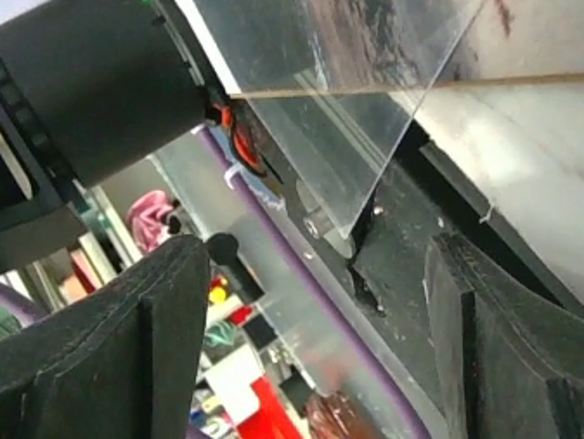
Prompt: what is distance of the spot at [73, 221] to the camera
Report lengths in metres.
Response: 0.228 metres.

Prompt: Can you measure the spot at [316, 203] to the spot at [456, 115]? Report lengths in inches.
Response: 4.4 inches.

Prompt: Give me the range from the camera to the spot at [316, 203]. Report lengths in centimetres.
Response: 22.8 centimetres.

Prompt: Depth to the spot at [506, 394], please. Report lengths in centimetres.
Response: 7.9 centimetres.

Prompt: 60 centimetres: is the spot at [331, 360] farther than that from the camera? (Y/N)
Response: N.

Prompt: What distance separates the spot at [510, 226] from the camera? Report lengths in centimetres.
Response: 12.9 centimetres.

